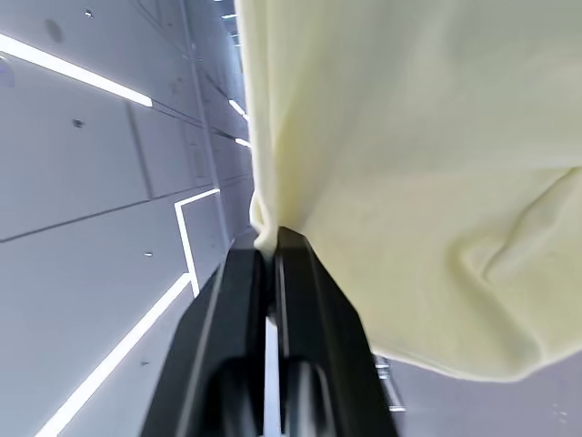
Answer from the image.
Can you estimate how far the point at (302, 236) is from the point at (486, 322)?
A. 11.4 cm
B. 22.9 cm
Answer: A.
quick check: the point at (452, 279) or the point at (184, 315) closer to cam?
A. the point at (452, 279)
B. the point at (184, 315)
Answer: B.
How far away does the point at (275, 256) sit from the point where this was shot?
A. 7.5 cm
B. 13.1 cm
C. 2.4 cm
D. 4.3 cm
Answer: A.
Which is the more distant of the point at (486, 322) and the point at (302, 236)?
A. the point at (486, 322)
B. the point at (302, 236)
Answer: A.
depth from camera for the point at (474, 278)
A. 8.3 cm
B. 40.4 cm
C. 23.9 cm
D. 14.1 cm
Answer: D.
